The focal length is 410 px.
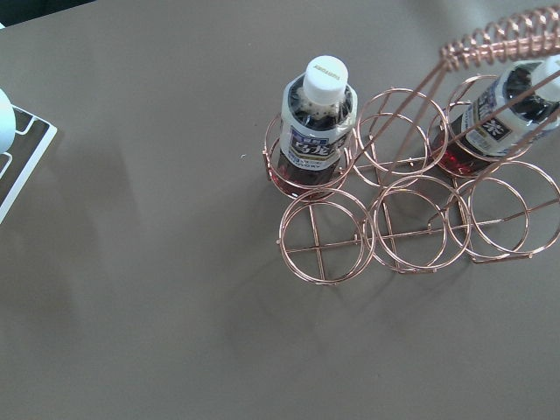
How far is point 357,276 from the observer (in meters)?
0.47

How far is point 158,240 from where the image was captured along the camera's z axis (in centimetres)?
47.8

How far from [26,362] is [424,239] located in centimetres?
47.2

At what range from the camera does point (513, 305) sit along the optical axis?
1.505ft

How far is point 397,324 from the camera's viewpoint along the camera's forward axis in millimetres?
456

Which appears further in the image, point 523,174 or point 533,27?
point 523,174

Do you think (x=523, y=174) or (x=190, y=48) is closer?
(x=523, y=174)

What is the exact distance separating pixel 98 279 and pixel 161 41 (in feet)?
1.02

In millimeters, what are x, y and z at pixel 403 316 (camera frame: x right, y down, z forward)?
(139, 117, 458)

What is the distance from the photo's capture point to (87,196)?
0.49 meters

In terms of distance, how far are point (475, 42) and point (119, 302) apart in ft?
1.42

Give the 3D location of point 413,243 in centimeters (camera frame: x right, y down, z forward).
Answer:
(15.5, 3.6, 47.4)

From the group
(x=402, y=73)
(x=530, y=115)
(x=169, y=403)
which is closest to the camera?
(x=530, y=115)

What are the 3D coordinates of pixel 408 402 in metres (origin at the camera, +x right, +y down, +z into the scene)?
(0.138, 0.206, 0.439)

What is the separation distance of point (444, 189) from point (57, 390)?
49.7cm

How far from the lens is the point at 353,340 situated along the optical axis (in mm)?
453

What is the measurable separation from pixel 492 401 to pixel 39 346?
50.2 cm

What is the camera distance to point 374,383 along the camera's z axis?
1.456 feet

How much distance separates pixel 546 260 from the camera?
1.538ft

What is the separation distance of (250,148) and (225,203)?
0.246ft

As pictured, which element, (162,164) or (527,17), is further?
(162,164)

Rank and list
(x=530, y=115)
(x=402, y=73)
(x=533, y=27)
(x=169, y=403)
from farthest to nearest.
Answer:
(x=402, y=73) > (x=169, y=403) > (x=530, y=115) > (x=533, y=27)

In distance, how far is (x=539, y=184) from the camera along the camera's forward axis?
1.599 feet
